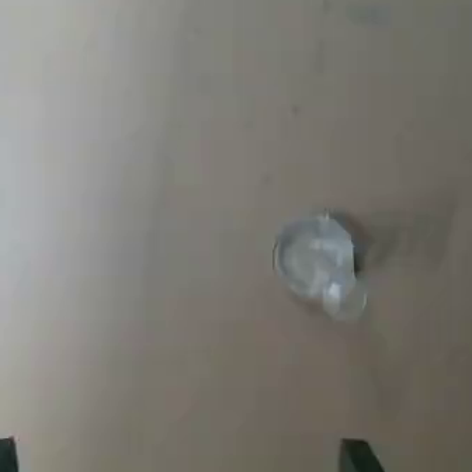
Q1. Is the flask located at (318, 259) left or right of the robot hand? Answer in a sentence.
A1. Aligning the TCP with the flask located at (318, 259) requires a shift to the right.

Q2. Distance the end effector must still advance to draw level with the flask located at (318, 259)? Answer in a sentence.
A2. Projected onto the approach axis, the distance from the fingertips to the flask located at (318, 259) comes to 42.0 centimetres.

